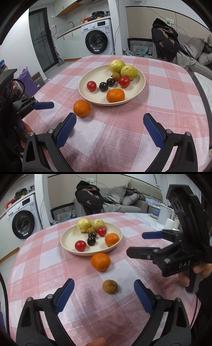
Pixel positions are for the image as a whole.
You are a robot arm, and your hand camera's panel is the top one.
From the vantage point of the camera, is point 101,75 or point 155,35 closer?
point 101,75

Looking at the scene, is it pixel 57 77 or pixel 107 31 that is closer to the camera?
pixel 57 77

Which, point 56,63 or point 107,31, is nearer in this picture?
point 107,31

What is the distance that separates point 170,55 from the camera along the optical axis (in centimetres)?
67.0

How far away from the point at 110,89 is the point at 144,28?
1.782m

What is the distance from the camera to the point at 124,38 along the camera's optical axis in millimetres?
1249

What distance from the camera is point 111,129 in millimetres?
147

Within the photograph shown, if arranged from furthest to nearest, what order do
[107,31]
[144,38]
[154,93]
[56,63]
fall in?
1. [56,63]
2. [144,38]
3. [107,31]
4. [154,93]

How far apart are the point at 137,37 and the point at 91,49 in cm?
102.5

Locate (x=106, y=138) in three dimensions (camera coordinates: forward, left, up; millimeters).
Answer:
(134, 7, -90)

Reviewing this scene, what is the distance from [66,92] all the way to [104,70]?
0.538 ft

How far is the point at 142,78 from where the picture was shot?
8.97 inches

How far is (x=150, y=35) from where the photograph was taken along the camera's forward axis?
1244mm

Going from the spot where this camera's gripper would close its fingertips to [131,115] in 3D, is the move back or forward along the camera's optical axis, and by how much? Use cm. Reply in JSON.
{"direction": "forward", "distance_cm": 3.6}

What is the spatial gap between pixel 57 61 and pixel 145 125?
2.788 meters

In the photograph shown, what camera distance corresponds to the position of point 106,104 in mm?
166

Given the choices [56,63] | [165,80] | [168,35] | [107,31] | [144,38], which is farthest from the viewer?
[56,63]

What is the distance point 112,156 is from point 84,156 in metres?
0.051

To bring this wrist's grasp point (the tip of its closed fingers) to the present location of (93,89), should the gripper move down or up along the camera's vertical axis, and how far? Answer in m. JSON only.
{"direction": "up", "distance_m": 0.043}

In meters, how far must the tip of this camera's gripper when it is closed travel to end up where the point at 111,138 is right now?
0.052

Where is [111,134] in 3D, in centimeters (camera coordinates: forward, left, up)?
(14.0, -0.3, -8.3)

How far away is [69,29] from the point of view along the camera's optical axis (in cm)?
183.5

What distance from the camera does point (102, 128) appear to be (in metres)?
0.151

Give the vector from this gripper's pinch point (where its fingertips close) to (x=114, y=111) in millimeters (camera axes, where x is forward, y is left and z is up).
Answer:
(50, -11, -9)

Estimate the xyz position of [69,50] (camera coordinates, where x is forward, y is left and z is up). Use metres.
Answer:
(1.833, 1.112, 1.141)

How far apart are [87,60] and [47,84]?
286mm

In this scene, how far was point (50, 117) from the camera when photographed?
0.182 m
